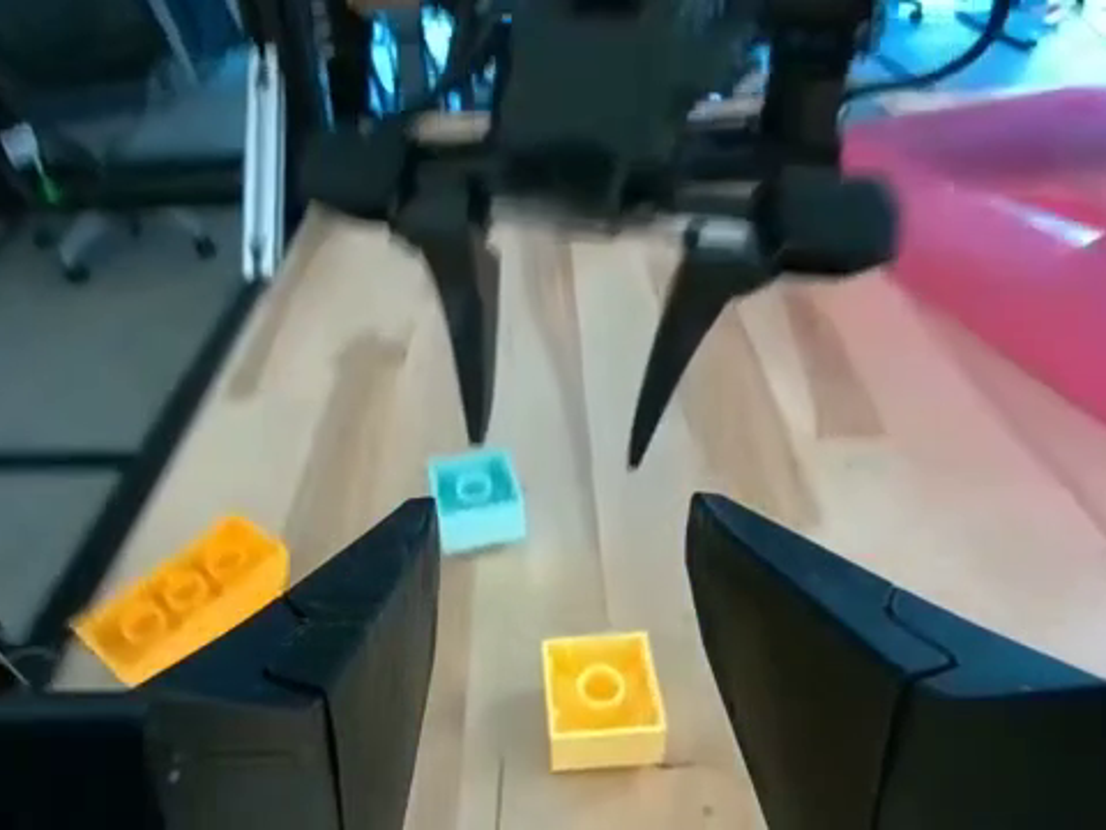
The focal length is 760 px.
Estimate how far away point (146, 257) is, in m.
0.542
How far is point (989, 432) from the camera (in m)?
0.320
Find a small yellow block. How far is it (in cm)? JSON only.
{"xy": [597, 690], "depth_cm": 21.7}
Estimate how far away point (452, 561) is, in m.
0.283
